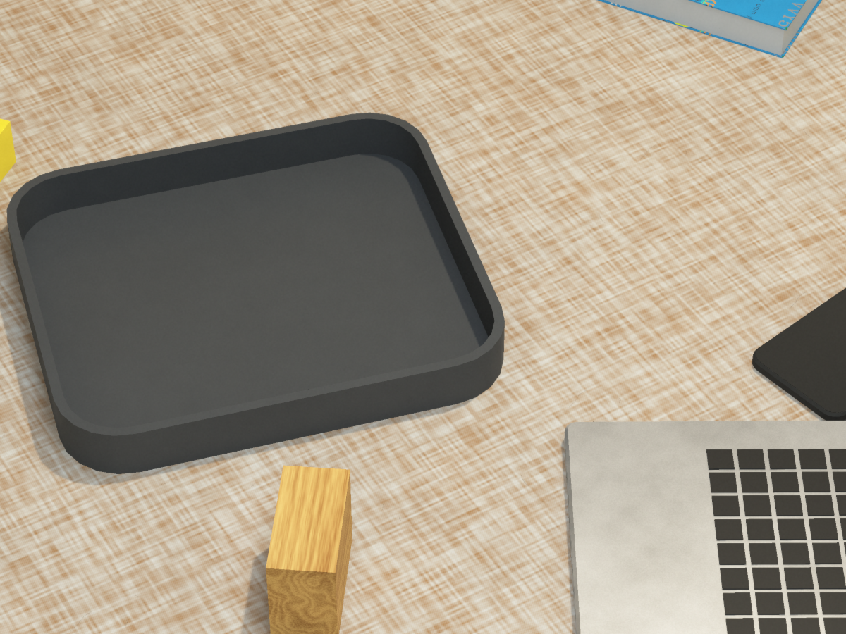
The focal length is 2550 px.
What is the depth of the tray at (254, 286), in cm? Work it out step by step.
Real size: about 29.3 cm
Opposite edges: (32, 335), (471, 240)
Apparent size = sqrt((471 - 32)^2 + (335 - 240)^2) = 449 px
Depth = focal length * real size / apparent size = 2550 * 29.3 / 449 = 166.4 cm
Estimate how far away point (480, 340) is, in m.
1.67
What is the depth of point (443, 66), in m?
1.87
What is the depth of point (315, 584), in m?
1.46
